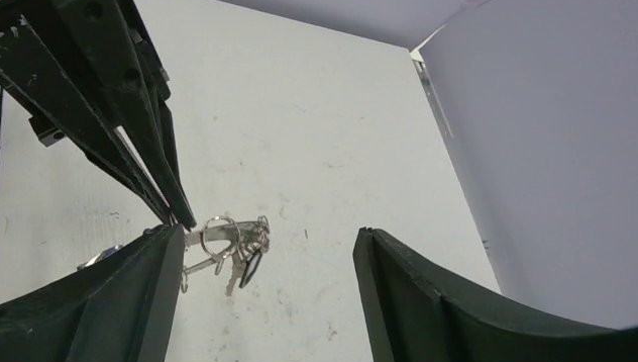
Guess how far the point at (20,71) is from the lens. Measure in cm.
16.1cm

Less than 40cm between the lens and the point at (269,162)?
no

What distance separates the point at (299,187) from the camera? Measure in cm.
60.0cm

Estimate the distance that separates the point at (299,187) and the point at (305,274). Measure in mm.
121mm

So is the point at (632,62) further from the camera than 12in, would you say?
yes

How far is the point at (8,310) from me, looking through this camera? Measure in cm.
7.2cm

